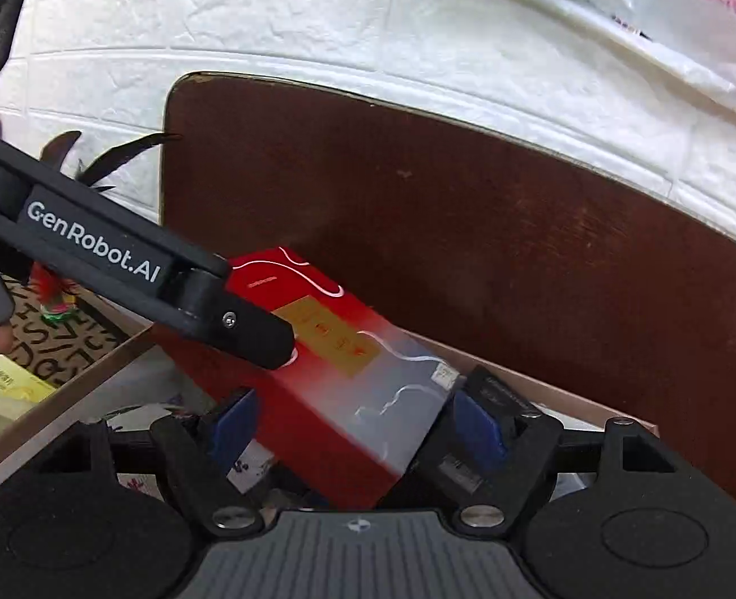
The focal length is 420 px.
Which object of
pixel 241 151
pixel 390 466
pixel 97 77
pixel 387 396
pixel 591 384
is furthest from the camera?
pixel 97 77

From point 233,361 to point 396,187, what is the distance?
0.143 metres

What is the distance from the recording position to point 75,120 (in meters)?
0.357

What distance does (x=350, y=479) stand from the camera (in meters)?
0.159

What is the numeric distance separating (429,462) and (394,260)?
0.460 ft

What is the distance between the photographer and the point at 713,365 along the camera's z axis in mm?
203

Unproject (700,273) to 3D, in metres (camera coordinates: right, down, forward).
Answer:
(0.195, -0.014, 0.191)

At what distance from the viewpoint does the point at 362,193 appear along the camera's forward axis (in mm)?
260

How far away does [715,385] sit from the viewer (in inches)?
8.10

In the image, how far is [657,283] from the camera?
0.206 m

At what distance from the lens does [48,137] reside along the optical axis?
1.268 feet

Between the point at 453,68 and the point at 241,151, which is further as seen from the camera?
the point at 241,151

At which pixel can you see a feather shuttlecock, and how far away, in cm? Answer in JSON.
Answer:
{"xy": [52, 294], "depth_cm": 34.8}

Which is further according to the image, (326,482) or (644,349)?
(644,349)

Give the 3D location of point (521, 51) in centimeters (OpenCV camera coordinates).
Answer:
(9.1, -14.5, 20.7)

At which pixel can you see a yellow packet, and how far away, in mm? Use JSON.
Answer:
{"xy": [1, 378], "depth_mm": 246}

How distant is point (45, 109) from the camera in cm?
37.2

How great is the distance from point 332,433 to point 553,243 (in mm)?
160

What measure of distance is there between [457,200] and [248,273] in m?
0.127
